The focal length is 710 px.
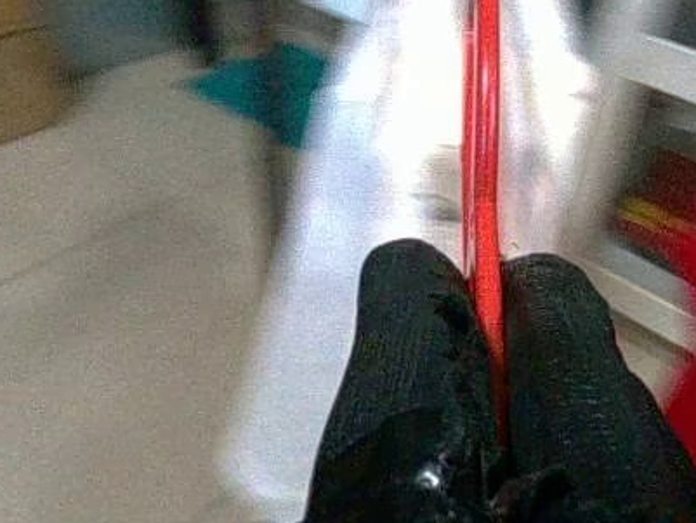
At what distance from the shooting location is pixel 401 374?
0.067 metres

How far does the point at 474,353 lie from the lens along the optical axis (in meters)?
0.071

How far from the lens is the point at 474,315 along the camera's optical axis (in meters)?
0.078

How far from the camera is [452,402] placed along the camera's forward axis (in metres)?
0.064

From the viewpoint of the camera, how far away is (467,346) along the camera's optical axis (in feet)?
0.233

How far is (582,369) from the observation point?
6.8 cm

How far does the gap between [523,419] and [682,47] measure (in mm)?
903

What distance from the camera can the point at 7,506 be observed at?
3.047ft

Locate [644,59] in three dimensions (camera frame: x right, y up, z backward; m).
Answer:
(0.386, 0.262, -0.860)

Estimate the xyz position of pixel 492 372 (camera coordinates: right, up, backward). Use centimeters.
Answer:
(1.5, -1.2, -7.3)

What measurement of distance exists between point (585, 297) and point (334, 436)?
3.5cm

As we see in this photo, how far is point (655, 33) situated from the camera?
0.836m

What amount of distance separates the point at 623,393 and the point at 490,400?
1.3 cm

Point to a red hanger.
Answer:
(490, 63)
